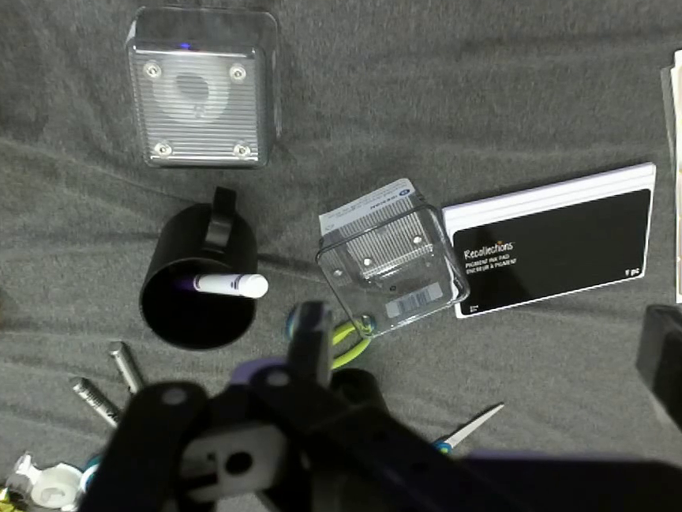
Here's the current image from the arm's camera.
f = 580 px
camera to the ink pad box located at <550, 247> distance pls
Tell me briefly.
21.1 inches or so.
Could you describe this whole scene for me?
Various items are spread over a dark grey fabric, seen from above. There are two clear plastic containers, a black mug with a marker in it, a black and white Recollections package, and some scissors. Dark, blurry parts of what looks like the gripper cover part of the bottom of the view.
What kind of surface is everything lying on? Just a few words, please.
Dark grey, wrinkled fabric
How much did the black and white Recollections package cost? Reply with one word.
Unknown
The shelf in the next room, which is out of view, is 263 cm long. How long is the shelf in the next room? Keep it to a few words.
263 cm
